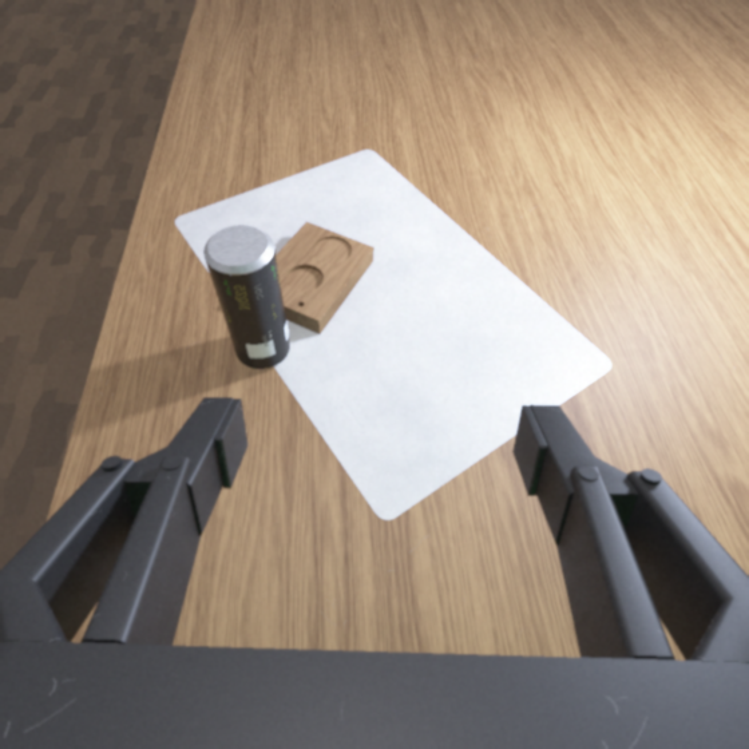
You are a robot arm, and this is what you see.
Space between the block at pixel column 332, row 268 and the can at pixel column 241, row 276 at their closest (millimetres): 16 millimeters
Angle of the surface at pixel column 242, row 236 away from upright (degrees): 90 deg
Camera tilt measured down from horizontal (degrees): 56 deg
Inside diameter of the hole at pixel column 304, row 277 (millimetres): 39 millimeters
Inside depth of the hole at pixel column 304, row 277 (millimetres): 6 millimeters
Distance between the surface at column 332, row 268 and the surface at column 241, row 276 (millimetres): 170 millimeters
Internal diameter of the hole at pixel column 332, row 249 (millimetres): 43 millimeters
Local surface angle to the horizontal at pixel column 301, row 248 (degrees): 0 deg
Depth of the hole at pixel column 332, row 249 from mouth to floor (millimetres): 3 millimeters
